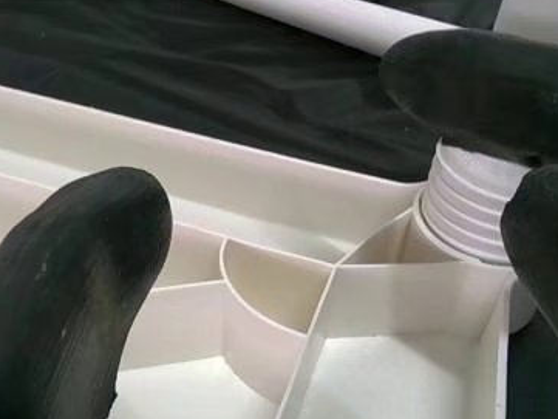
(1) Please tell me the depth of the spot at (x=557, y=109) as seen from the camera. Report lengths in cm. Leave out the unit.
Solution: 15.0
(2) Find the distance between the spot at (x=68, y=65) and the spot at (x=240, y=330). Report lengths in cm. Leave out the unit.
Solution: 27.3
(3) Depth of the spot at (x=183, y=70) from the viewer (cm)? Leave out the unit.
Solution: 41.9
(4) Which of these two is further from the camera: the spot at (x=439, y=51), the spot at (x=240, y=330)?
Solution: spot at (x=240, y=330)
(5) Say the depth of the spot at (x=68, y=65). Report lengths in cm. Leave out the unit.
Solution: 41.0
